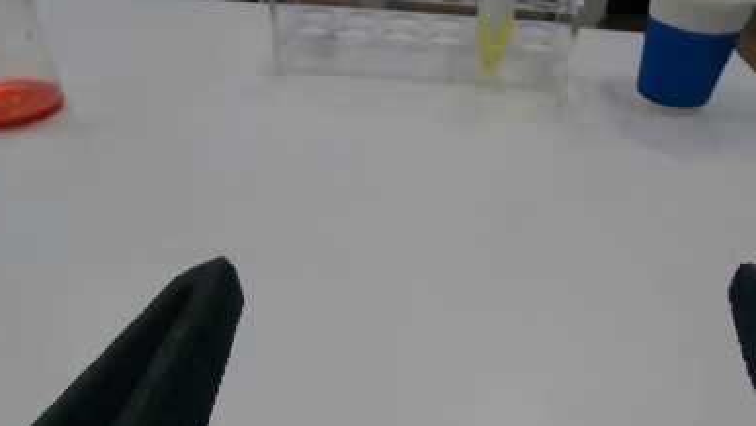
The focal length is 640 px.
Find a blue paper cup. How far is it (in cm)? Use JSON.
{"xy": [702, 2], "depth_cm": 43.9}
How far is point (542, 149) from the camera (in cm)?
45.0
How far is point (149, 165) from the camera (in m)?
0.406
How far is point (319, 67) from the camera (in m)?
0.519
